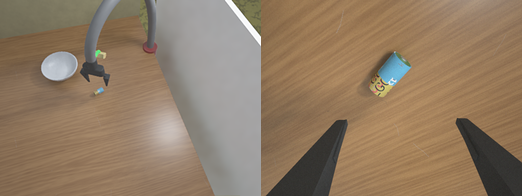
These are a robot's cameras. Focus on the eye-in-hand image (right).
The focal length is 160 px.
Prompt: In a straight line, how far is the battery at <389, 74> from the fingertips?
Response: 2.7 in

